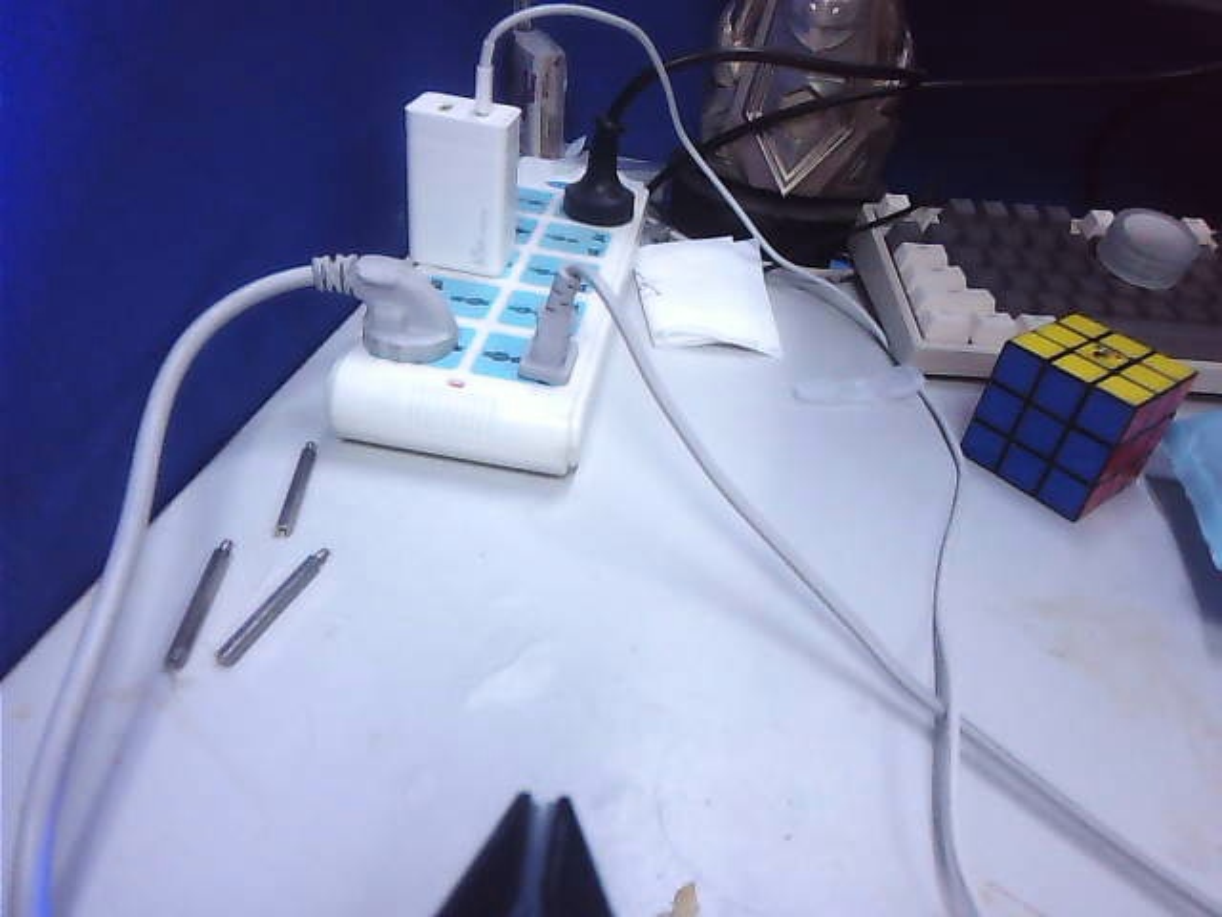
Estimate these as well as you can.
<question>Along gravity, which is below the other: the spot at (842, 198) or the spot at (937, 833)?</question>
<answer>The spot at (937, 833).</answer>
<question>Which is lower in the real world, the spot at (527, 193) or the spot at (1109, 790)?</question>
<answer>The spot at (1109, 790).</answer>
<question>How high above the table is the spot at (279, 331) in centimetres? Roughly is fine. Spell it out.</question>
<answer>Two centimetres.</answer>
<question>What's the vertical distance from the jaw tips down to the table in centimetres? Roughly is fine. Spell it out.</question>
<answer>Thirteen centimetres.</answer>
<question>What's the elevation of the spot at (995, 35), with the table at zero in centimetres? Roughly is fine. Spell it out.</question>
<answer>Twelve centimetres.</answer>
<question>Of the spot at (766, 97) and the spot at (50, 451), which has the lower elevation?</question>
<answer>The spot at (50, 451).</answer>
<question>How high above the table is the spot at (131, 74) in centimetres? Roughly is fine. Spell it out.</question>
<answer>Fourteen centimetres.</answer>
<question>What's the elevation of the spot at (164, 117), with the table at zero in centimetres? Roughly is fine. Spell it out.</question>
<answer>Twelve centimetres.</answer>
